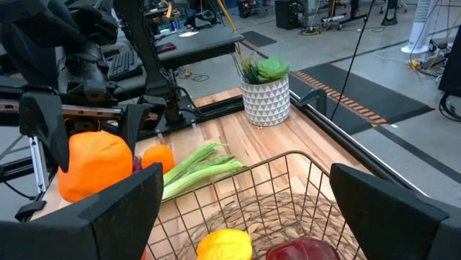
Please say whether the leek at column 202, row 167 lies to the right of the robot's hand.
No.
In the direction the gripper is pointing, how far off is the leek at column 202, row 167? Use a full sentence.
In the pointing direction, the distance still to close between the jaws and the leek at column 202, row 167 is 35.8 cm.
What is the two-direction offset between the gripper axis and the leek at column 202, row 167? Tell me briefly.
The gripper should go 6.8 cm left and 20.1 cm down.
